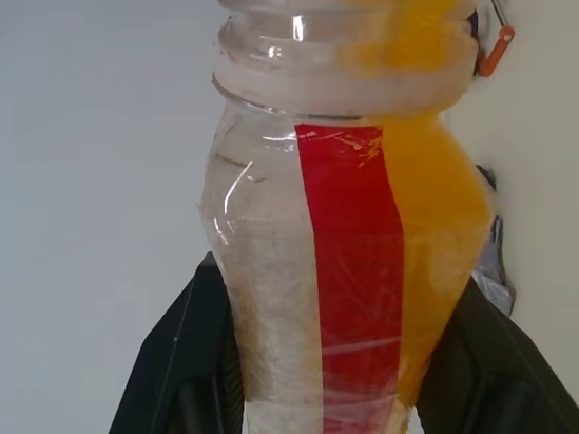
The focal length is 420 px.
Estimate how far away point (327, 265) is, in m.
0.058
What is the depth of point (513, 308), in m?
0.442
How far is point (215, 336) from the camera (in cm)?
6.3
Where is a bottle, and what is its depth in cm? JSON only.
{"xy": [373, 294], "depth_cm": 6.0}
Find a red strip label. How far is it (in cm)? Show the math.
Position in the image: (354, 258)
Endpoints: (319, 297), (402, 291)
Size in pixels = √((402 − 319)² + (297 − 291)²) = 83 px
Real size ≈ 1.2 cm
Depth = focal length × real size / size in pixels = 420 × 1.2 / 83 = 6.1 cm
